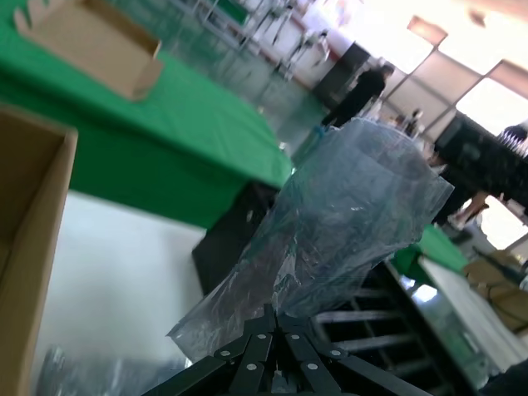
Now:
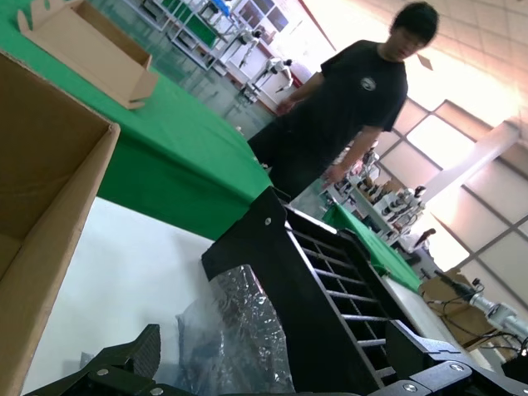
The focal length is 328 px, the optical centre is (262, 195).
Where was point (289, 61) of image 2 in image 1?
[325, 30]
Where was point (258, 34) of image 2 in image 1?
[290, 8]
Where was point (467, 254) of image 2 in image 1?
[526, 231]
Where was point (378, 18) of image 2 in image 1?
out of view
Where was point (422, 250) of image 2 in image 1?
[474, 227]
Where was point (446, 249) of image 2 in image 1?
[502, 226]
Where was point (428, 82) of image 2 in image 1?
[481, 42]
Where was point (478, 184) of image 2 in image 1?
out of view
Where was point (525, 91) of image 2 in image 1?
out of view
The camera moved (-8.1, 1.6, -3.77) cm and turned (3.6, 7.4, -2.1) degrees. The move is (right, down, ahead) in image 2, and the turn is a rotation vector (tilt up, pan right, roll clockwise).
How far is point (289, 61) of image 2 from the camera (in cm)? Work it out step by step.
Same point in image 1: (325, 30)
Lens distortion: small
With the camera's turn undone = (325, 30) rotated by (-3.6, -7.4, 2.1) degrees = (286, 59)
Shift in x = 286 - 289 = -3 px, too small to triangulate
Depth by eye ≈ 822.6 cm
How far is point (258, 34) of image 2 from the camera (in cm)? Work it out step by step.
Same point in image 1: (290, 8)
Lens distortion: small
With the camera's turn undone = (290, 8) rotated by (-3.6, -7.4, 2.1) degrees = (254, 35)
Shift in x = 254 - 258 = -4 px, too small to triangulate
Depth by eye ≈ 761.8 cm
